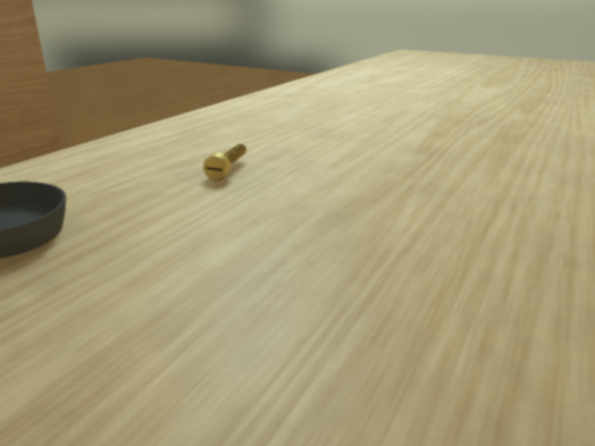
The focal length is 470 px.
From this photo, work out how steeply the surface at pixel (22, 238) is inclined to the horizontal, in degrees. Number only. 73
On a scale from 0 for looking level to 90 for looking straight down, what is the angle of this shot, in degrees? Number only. 25
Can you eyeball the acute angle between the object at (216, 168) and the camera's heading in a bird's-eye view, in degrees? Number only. 15
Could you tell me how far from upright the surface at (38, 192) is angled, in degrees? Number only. 15
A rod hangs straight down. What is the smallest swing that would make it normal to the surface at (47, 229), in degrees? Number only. 73
